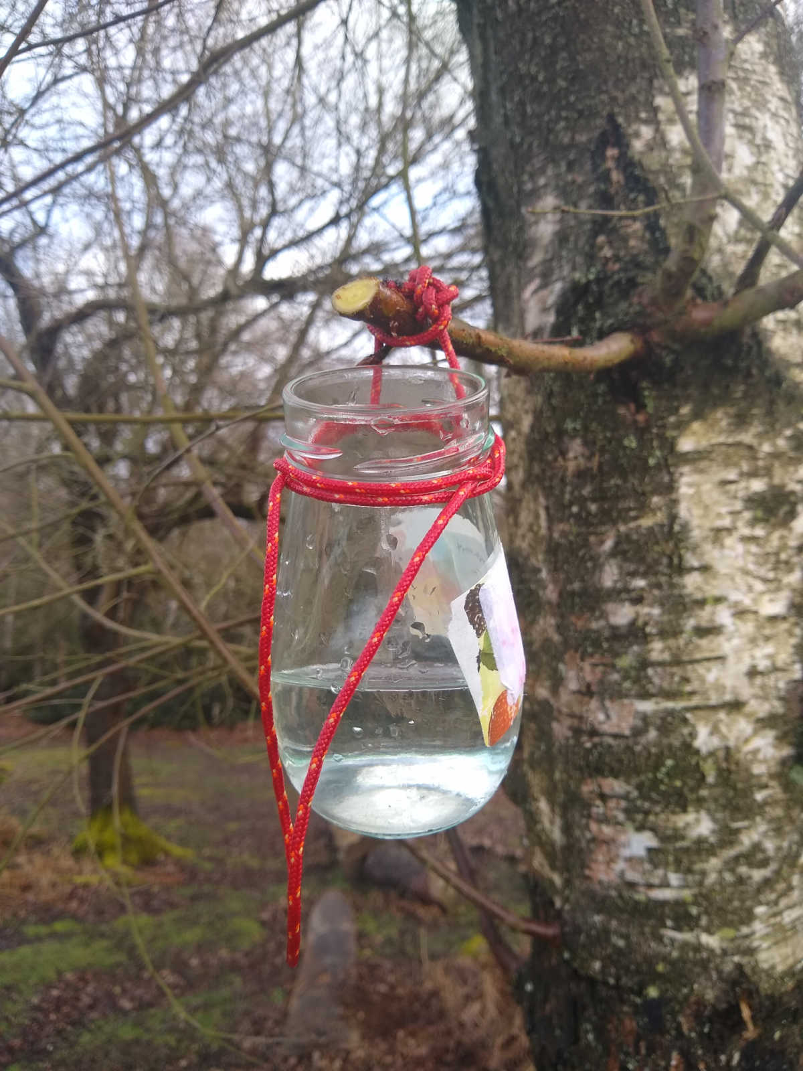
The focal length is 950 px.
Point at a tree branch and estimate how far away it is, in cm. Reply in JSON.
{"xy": [478, 339], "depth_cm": 31.7}
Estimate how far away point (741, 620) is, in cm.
40.9
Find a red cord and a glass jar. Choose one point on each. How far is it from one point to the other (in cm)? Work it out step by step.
Red cord: at (356, 492), depth: about 26.8 cm
Glass jar: at (438, 626), depth: about 28.7 cm
Difference across the image: about 4.6 cm
Depth difference = 28.7 - 26.8 = 1.9 cm
Distance = sqrt(difference across the image^2 + depth difference^2) = sqrt(4.6^2 + 1.9^2) = 5.0 cm
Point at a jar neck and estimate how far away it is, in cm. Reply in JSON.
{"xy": [387, 422], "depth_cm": 27.3}
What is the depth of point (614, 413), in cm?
42.3
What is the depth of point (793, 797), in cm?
41.4
